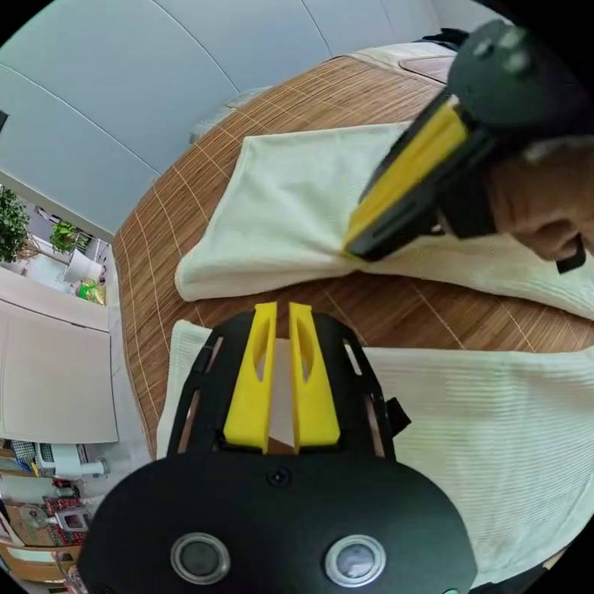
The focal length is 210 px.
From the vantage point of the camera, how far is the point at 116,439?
1.013m

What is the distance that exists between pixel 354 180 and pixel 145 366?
356 millimetres

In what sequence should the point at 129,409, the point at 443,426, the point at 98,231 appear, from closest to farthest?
the point at 443,426 → the point at 98,231 → the point at 129,409

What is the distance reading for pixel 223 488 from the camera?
0.038 meters

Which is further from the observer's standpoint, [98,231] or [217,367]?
[98,231]

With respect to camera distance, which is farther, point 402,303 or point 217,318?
point 217,318

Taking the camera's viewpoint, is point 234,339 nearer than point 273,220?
Yes

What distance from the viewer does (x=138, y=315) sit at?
0.282 m

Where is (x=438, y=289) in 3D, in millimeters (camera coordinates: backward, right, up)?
(-153, 115, 7)

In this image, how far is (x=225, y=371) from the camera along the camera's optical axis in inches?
3.02

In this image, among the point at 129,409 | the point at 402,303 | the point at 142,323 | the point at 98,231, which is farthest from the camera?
the point at 129,409

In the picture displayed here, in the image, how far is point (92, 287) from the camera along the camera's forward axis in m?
1.519

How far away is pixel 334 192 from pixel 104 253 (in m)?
3.332

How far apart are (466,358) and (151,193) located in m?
0.558

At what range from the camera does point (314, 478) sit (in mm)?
43

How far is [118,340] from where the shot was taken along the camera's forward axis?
1.291 meters

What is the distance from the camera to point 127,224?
0.371 meters

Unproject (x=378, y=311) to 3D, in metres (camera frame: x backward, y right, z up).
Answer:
(-0.166, 0.066, -0.011)

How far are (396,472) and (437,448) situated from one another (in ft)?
0.374

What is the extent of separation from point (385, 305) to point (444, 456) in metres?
0.126

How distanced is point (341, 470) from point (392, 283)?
15.2cm

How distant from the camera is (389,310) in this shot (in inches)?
6.42

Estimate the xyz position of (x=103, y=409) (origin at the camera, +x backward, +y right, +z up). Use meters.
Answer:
(-0.984, -1.372, -0.789)
